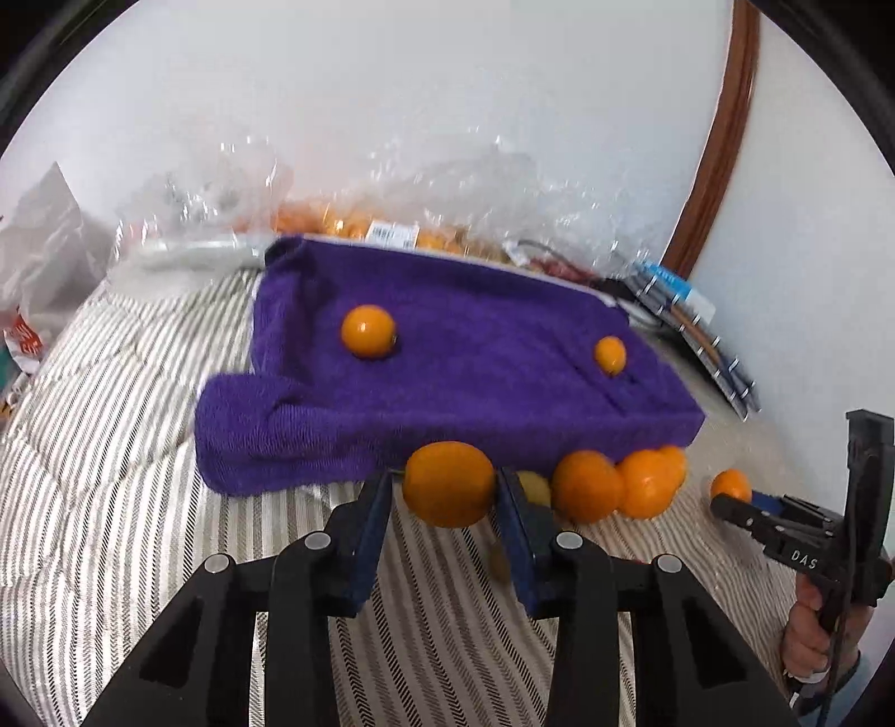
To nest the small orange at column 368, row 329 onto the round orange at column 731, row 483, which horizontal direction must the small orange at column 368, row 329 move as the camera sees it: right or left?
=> right
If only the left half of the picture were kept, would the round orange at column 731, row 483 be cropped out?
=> yes
